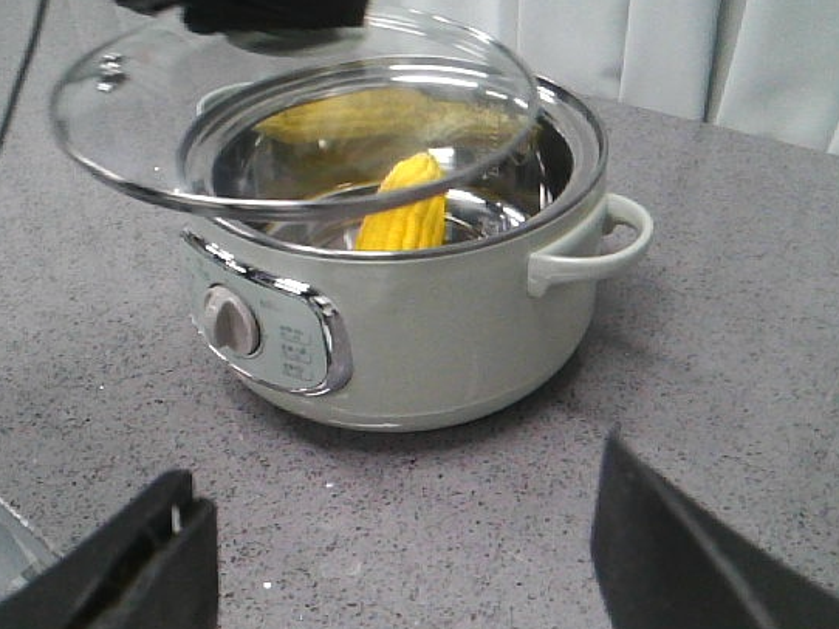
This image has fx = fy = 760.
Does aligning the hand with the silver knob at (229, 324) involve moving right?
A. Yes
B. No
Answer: B.
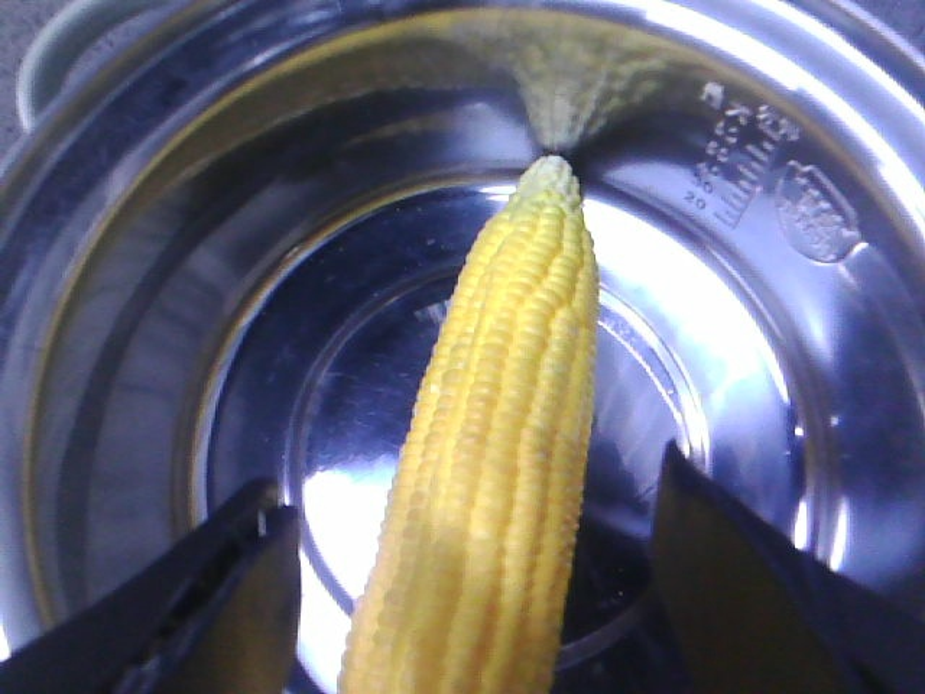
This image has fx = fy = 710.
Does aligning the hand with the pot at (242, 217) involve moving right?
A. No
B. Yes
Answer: A.
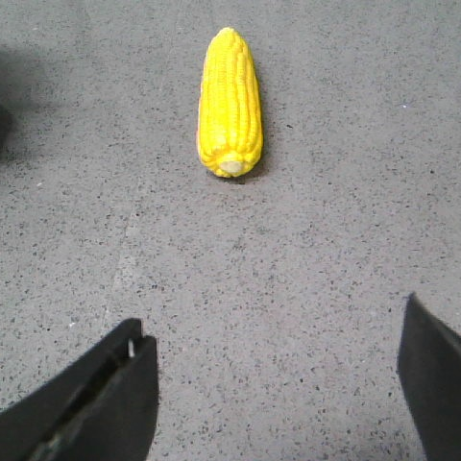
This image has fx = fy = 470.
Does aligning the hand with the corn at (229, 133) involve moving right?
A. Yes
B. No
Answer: B.
